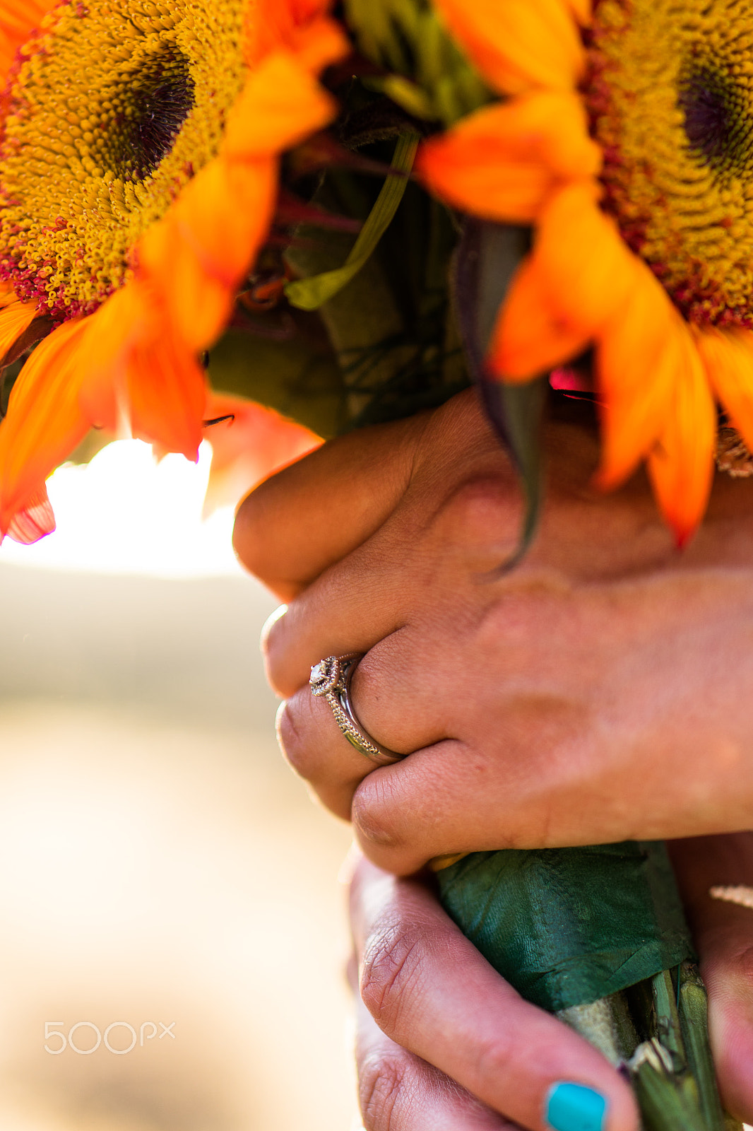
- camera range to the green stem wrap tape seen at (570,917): 27 centimetres.
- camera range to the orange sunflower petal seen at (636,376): 21 centimetres.
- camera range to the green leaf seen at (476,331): 21 centimetres.
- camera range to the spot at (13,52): 26 centimetres.
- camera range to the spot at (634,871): 28 centimetres.
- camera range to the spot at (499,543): 25 centimetres.
